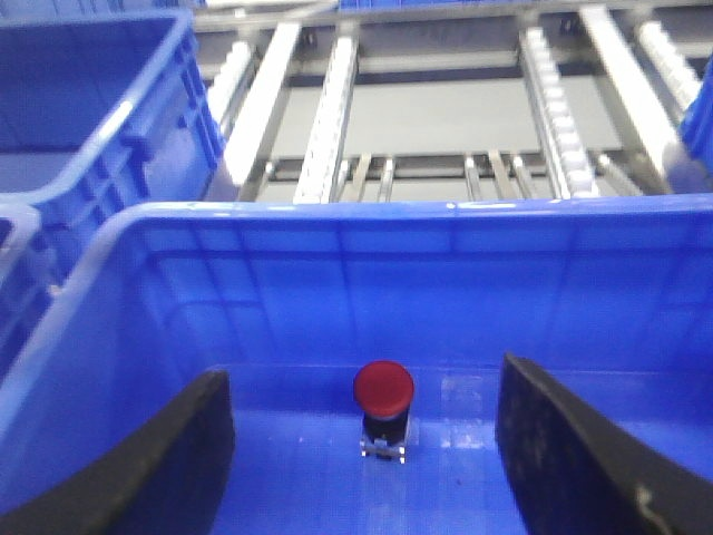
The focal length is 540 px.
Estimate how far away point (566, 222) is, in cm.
31.1
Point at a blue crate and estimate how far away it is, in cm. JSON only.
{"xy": [107, 125], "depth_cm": 41.8}
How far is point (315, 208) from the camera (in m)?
0.327
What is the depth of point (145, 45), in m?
0.591
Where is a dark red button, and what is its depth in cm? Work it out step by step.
Pixel: (382, 383)
Opposite edges: (354, 388), (413, 388)
Apparent size = 413 - 354 = 59 px
Actual size ≈ 3.6 cm
Distance = focal length × actual size / apparent size = 540 × 3.6 / 59 = 32.9 cm
